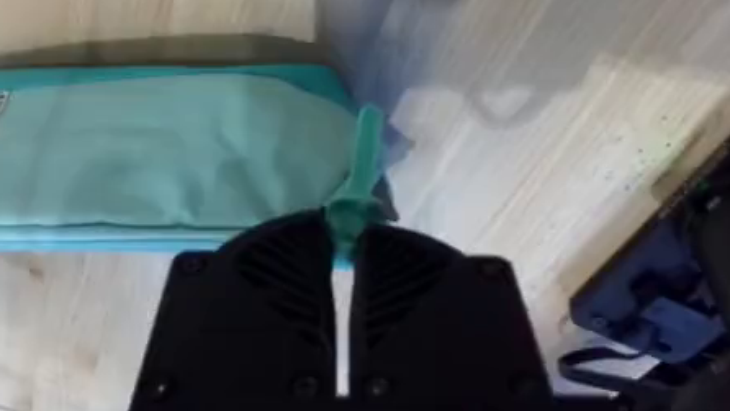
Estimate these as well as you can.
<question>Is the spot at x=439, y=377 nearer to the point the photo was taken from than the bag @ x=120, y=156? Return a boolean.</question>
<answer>true</answer>
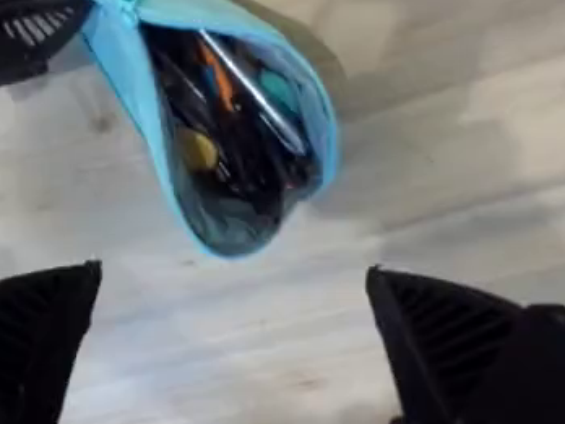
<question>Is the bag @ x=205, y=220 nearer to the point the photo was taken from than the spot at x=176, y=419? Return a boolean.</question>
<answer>true</answer>
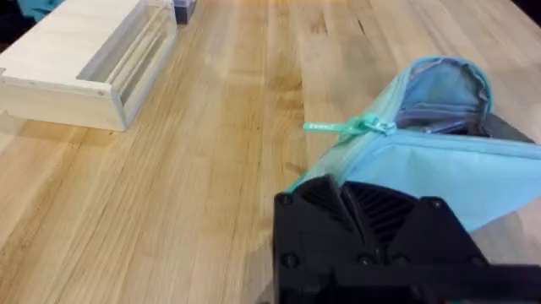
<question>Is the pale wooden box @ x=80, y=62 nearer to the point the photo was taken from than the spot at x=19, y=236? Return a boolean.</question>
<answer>false</answer>
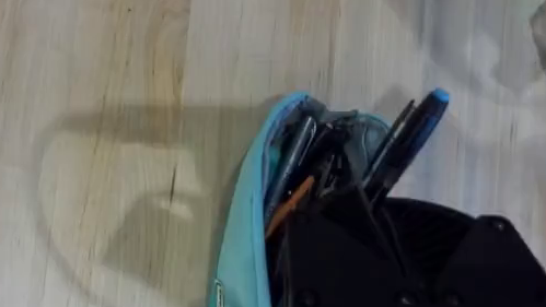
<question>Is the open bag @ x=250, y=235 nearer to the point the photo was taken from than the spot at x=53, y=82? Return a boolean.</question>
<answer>true</answer>
